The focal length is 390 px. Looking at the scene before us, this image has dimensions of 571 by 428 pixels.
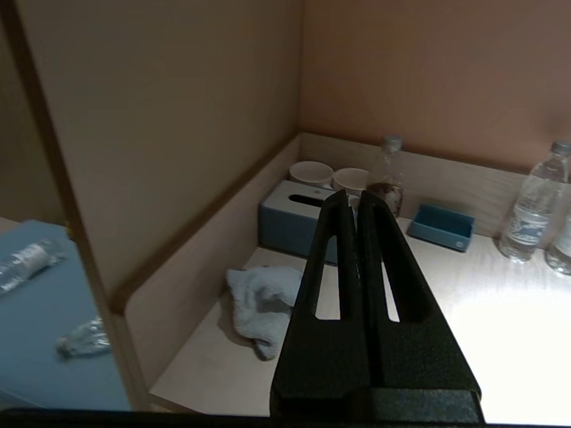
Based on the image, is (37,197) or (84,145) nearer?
(84,145)

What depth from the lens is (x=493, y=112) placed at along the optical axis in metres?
0.66

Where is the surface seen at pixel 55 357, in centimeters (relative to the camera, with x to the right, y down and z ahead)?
(-44.3, 27.8, 78.2)

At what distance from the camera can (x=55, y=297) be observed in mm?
900

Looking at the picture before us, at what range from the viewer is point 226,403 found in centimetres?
46.7

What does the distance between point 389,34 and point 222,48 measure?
0.33m

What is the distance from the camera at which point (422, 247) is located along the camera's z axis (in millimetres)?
726

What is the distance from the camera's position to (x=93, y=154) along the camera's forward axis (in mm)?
342

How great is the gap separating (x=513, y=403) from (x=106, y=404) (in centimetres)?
65.6

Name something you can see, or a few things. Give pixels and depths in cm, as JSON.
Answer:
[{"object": "cloth", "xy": [264, 299], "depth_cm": 56.3}]

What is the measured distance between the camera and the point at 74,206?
0.34m

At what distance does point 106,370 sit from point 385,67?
0.77 metres

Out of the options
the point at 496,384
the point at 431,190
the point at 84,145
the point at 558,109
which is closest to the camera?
the point at 84,145

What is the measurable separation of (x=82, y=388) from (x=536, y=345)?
0.78 m

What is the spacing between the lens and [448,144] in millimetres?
717

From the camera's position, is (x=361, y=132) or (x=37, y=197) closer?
(x=361, y=132)

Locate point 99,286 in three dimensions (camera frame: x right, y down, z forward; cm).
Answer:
(-18.0, 7.0, 39.1)

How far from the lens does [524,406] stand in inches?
18.15
